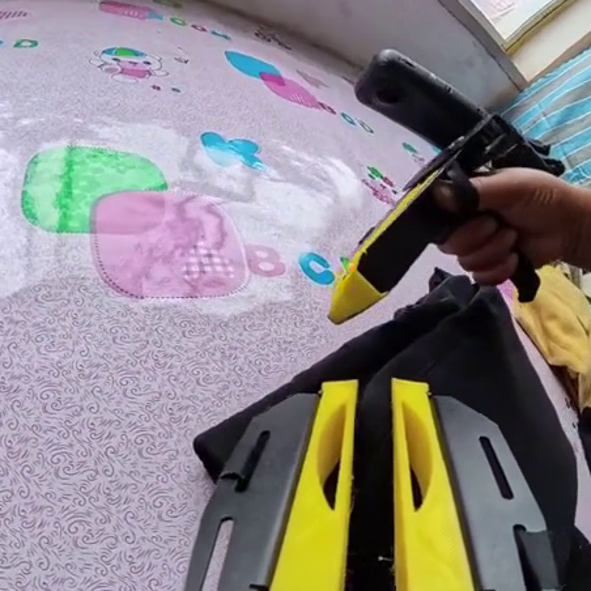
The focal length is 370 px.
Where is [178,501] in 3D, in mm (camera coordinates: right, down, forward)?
(-83, 130, 213)

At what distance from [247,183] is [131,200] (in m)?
0.167

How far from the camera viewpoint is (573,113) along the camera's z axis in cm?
142.5

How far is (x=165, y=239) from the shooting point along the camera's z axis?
0.356 m

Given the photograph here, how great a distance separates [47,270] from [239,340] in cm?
17.6

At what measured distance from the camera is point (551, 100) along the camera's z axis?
152.5cm

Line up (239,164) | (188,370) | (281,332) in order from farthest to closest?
(239,164) → (281,332) → (188,370)

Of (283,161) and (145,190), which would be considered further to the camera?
(283,161)

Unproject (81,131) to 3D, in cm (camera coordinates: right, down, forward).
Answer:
(-26.0, -20.8, 39.8)

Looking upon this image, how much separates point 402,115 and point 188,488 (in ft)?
0.959

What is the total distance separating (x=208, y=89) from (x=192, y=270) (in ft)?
1.471

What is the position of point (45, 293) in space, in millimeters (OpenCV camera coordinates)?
(-197, -12, 260)

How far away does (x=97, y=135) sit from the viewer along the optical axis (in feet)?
1.334

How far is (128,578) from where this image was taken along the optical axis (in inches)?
6.50

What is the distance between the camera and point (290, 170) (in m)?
0.571

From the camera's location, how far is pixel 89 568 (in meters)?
0.159

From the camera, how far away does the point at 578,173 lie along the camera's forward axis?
139.8cm

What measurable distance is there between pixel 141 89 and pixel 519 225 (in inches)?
22.18

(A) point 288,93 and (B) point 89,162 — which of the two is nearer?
(B) point 89,162

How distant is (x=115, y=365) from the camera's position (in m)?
0.254

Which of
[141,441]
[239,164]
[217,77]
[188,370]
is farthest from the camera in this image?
[217,77]

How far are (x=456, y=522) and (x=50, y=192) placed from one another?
40.8 centimetres
